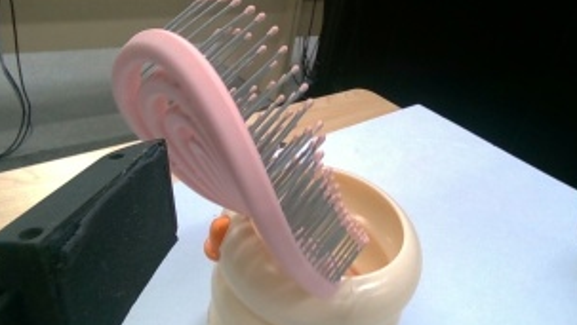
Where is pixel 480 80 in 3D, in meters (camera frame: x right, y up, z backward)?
(0.555, 0.236, -1.130)

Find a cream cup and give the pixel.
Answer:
(311, 297)

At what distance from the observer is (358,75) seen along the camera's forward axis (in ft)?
4.82

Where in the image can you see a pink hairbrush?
[216, 147]

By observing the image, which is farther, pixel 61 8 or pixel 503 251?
pixel 61 8

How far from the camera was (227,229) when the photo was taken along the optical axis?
19.5 cm

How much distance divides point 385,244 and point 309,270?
0.09 meters

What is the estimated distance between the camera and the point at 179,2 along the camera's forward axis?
1497mm

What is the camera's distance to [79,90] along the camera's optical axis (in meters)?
1.83

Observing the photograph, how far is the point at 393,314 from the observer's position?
188mm

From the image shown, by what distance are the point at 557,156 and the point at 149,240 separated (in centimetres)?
120.2

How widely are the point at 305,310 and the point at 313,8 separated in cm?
178.1

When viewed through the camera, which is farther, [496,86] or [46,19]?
[46,19]

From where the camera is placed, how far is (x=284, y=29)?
71.49 inches

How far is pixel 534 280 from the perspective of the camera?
0.33 metres

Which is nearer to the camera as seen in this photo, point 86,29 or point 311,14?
point 86,29

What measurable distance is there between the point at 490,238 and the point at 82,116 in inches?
64.73

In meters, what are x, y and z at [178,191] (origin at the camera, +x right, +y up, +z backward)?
(-0.091, -0.024, -0.359)

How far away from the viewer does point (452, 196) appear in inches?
16.04
